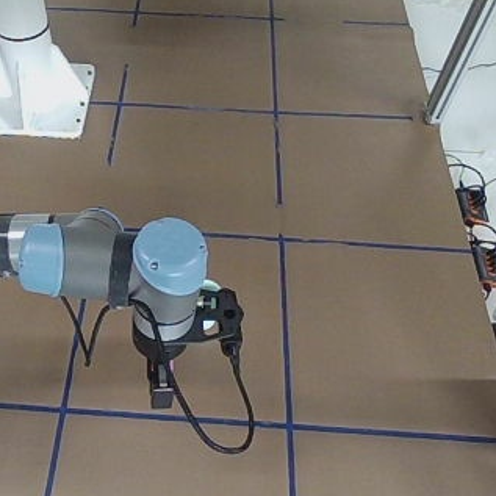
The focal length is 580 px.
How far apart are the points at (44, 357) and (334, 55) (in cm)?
113.3
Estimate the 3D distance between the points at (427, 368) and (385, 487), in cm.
23.9
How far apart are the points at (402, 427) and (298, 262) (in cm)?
37.2
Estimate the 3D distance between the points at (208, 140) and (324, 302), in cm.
50.6
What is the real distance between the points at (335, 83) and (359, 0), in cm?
42.7
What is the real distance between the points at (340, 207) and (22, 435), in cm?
81.3
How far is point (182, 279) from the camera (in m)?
0.571
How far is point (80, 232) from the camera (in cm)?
60.7
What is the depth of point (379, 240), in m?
1.241
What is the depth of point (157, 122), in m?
1.446
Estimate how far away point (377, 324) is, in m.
1.123
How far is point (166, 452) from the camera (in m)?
0.979
